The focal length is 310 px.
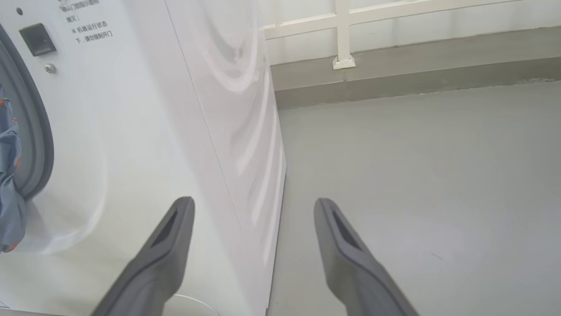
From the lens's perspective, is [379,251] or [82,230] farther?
[379,251]

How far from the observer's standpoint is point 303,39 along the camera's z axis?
110.5cm

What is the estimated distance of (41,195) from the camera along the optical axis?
32.3 cm

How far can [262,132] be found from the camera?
519mm

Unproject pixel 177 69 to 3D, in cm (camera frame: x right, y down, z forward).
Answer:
(-7.8, -6.7, 23.2)

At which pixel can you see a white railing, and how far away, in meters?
[344, 14], 0.997 meters

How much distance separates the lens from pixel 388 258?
523 millimetres

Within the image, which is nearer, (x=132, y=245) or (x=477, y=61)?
(x=132, y=245)

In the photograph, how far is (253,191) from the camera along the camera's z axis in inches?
17.09

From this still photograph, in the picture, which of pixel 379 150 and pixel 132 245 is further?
pixel 379 150

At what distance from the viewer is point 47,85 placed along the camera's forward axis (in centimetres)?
23.7

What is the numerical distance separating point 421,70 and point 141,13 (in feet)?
3.01

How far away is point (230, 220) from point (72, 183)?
0.568 ft

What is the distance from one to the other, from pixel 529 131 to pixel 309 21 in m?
0.65

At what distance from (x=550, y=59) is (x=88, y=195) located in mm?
1124

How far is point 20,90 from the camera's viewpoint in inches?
9.50

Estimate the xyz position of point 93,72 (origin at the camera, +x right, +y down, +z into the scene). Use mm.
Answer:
(-129, -60, 205)

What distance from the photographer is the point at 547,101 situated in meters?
0.82
